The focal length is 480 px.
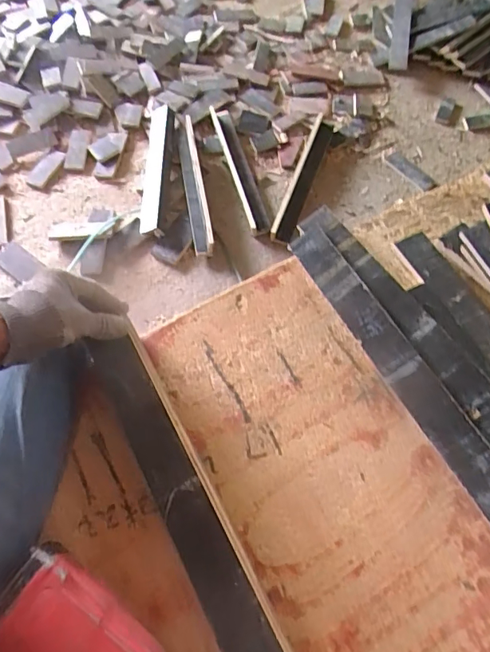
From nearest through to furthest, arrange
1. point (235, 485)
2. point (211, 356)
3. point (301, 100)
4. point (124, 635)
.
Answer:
point (124, 635) → point (235, 485) → point (211, 356) → point (301, 100)

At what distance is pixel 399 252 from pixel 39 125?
153.4 centimetres

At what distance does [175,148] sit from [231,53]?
0.59 metres

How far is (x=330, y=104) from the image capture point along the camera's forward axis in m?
1.81

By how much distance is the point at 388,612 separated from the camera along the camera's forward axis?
46.3 cm

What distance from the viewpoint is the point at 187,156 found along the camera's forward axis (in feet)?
5.35

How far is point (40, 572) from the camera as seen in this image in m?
0.41

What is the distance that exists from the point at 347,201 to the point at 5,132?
124.4cm

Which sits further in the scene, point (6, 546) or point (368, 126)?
point (368, 126)

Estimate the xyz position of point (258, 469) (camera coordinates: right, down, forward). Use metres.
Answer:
(0.014, 0.157, 0.526)

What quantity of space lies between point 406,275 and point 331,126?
1265 mm

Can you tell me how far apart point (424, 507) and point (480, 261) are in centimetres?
30.9

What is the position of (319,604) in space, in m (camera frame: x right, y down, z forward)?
(0.072, 0.270, 0.467)

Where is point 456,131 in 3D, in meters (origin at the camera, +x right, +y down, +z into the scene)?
(0.767, -0.709, 1.754)

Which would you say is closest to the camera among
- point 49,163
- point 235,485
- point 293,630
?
point 293,630

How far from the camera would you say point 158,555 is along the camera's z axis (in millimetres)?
490

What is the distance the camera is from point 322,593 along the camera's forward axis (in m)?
0.47

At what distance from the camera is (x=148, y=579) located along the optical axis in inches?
18.97

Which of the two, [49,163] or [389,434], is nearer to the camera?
[389,434]

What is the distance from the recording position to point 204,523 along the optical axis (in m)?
0.45

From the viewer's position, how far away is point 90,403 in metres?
0.56

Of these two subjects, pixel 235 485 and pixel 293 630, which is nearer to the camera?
pixel 293 630

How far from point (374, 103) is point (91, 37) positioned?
1.20 metres
